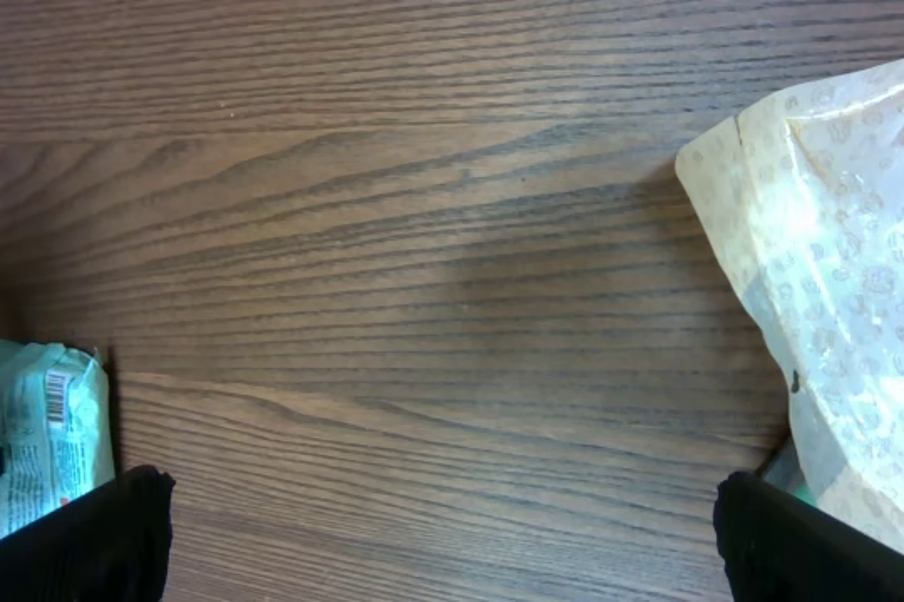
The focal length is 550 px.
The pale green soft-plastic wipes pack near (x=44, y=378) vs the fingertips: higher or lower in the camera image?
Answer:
higher
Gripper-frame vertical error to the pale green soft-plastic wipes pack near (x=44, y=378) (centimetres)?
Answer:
down 8.1 centimetres
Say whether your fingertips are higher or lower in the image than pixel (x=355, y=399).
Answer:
lower
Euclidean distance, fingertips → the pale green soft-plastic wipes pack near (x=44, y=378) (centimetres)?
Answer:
~27.9 centimetres
